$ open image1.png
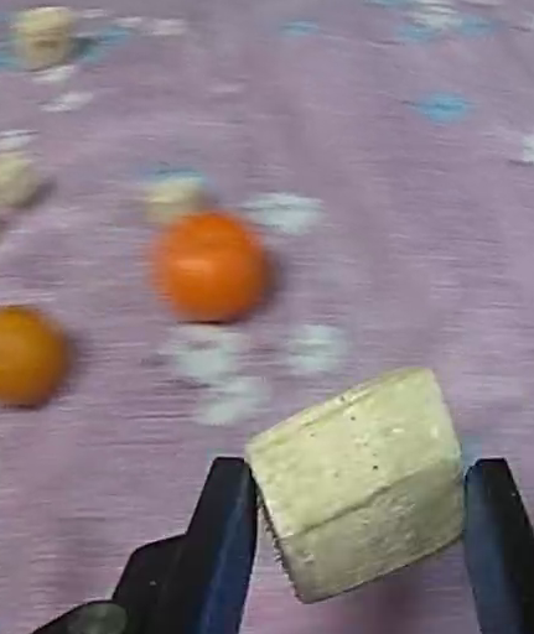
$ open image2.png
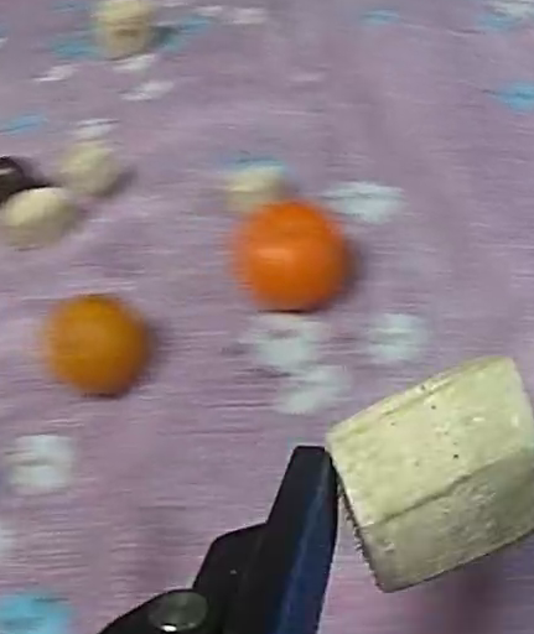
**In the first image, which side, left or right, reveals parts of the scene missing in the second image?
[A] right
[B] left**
[A] right

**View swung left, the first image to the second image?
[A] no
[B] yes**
[B] yes

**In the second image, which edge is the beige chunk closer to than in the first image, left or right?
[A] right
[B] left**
[A] right

